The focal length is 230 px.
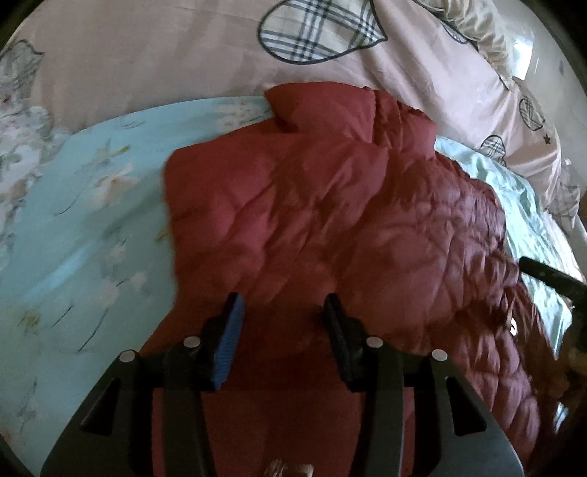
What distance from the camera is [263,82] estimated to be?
0.268 metres

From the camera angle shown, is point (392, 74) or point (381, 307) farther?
point (392, 74)

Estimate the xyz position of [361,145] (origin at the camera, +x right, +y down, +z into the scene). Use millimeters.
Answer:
(67, -82, 175)

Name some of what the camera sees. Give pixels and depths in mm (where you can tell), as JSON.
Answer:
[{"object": "dark red quilted puffer jacket", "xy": [330, 206], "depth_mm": 147}, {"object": "light blue floral sheet", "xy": [81, 235]}]

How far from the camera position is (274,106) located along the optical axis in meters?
0.241

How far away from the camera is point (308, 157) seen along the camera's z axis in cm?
15.7

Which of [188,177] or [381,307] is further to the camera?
[188,177]

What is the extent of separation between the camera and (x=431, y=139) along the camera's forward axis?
266 mm

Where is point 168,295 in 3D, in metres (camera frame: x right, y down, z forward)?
(-0.101, 0.049, 0.177)

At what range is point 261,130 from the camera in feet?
0.760

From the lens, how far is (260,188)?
14.5cm

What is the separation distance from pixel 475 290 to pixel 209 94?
399mm

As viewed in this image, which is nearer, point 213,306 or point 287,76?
point 213,306

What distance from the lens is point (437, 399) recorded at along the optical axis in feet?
0.144

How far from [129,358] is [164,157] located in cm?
24.5

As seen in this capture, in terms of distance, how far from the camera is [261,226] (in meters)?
0.138

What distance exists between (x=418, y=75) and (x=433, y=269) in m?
0.345

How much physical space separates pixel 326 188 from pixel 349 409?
0.441 feet
